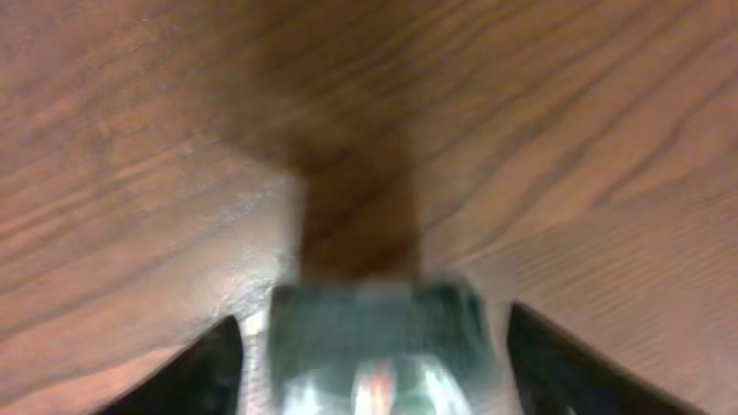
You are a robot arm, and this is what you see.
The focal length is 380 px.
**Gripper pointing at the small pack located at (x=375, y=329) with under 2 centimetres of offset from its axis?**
no

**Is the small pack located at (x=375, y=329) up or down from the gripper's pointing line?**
down

